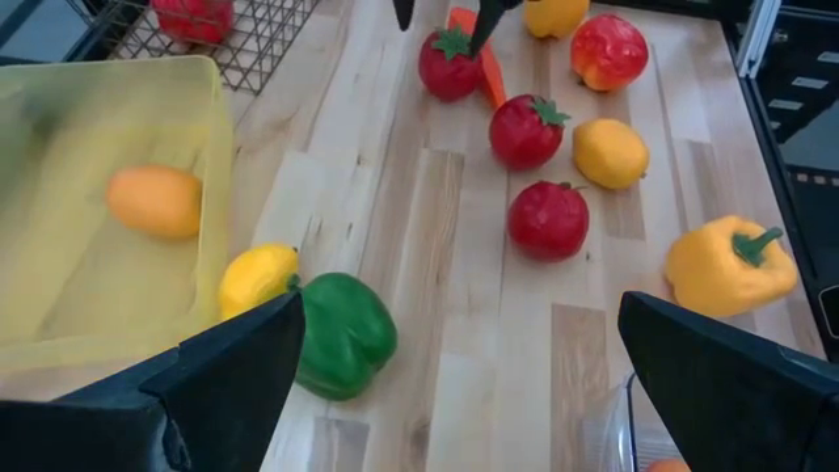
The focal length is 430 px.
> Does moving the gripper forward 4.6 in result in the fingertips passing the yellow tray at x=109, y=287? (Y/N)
N
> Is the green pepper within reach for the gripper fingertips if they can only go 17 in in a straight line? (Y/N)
Y
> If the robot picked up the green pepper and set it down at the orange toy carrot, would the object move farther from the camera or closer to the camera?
farther
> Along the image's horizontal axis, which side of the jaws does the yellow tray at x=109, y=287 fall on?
left
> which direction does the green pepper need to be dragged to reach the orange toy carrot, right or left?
right
